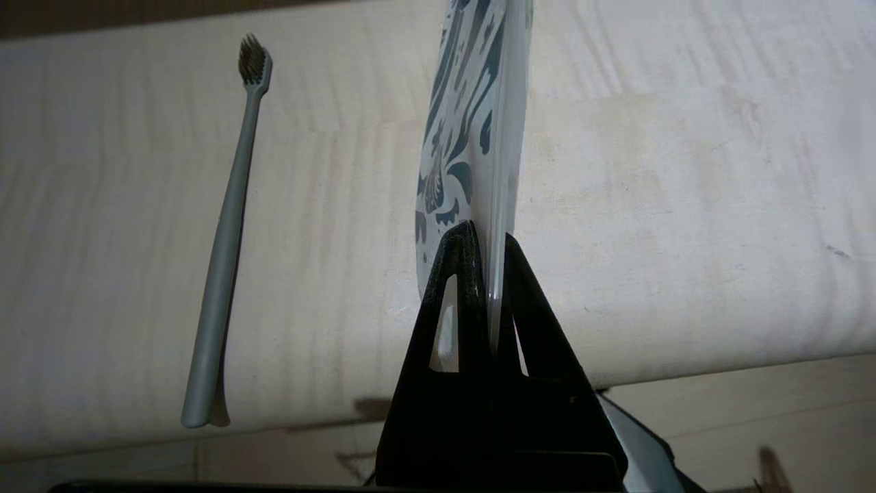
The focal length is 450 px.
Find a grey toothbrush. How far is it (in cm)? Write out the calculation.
Location: (224, 253)
Edge pixels: (197, 427), (258, 42)
Apparent span = √((258 - 197)² + (427 - 42)²) = 390 px
True span ≈ 17.7 cm
Distance from the camera = focal length · true span / apparent span = 450 · 17.7 / 390 = 20.4 cm
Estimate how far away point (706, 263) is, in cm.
19.3
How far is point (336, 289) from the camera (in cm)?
19.3
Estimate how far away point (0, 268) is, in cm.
19.8
